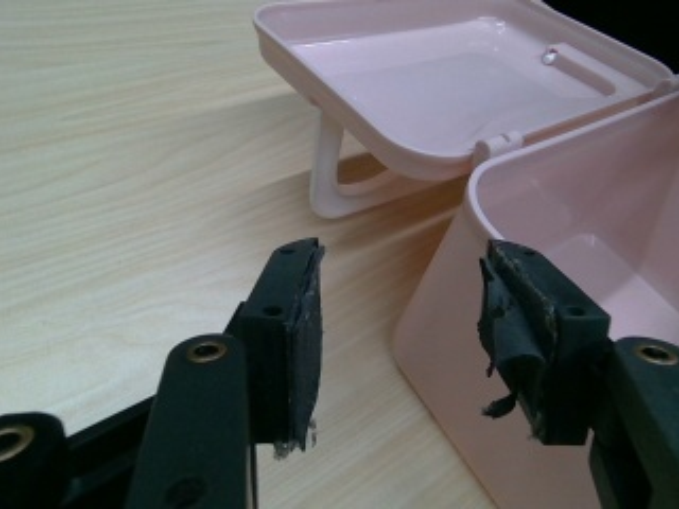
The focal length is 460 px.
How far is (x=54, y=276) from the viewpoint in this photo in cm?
25.1

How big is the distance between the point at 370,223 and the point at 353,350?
3.75 inches

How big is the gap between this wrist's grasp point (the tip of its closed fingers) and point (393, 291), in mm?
172

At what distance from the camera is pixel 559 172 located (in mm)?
220

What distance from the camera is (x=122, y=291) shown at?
0.253 m

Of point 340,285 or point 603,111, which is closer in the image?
point 603,111

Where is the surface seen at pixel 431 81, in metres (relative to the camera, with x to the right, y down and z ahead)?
(0.056, -0.104, 0.274)

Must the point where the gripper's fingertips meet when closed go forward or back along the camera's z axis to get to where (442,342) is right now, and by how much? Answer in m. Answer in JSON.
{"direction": "forward", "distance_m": 0.092}

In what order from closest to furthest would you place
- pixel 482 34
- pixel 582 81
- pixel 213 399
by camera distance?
pixel 213 399, pixel 582 81, pixel 482 34

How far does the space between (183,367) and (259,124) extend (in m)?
0.310

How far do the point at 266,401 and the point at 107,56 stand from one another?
0.381 m

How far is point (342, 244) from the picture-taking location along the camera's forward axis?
298mm

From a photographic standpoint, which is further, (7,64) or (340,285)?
(7,64)

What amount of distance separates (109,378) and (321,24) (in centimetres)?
22.4

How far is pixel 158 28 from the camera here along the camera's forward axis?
0.403 m

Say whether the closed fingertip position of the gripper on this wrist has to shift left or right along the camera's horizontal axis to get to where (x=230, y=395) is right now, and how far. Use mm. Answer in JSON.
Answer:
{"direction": "left", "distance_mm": 30}

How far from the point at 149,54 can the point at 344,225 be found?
225 mm

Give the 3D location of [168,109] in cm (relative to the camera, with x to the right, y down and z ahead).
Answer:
(-12.5, -10.7, 34.4)

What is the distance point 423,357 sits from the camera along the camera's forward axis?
0.222 metres

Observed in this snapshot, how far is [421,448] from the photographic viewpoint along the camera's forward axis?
0.751ft

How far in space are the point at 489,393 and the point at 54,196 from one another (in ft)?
0.873

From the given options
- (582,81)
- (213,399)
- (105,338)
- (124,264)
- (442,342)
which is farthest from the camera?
(582,81)

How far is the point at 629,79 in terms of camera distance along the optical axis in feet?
0.922

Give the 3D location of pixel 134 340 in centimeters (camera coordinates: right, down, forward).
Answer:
(-10.3, 4.3, 23.8)

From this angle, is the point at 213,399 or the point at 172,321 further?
the point at 172,321

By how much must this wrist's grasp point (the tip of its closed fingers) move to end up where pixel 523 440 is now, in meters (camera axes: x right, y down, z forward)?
(0.058, 0.067, 0.067)

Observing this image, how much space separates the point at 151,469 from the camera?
0.169ft
